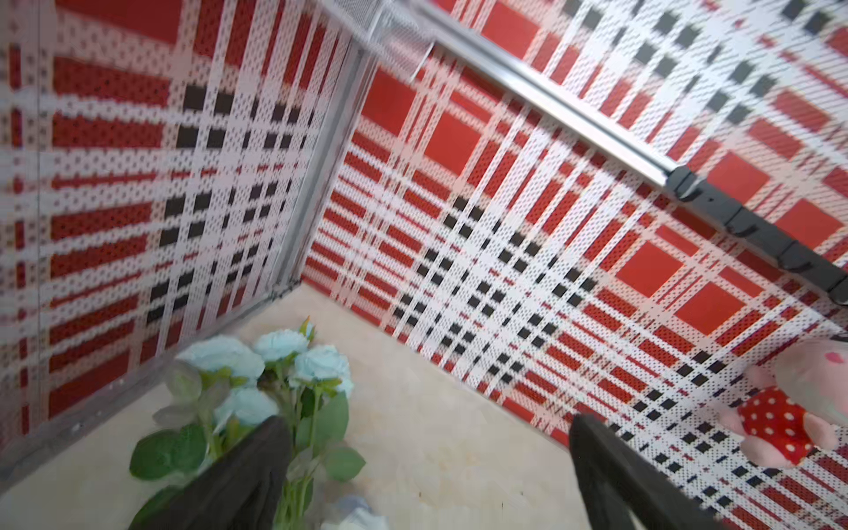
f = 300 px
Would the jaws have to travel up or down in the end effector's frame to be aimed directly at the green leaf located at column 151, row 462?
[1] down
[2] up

[1]

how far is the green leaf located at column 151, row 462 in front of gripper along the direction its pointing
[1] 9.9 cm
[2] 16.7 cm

[1]

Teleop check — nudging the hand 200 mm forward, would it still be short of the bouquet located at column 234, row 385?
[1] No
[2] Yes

[1]

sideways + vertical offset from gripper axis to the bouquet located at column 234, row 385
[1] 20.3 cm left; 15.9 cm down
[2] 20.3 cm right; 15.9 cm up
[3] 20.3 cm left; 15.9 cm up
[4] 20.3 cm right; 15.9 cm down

[1]

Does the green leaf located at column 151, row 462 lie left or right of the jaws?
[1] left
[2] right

[1]

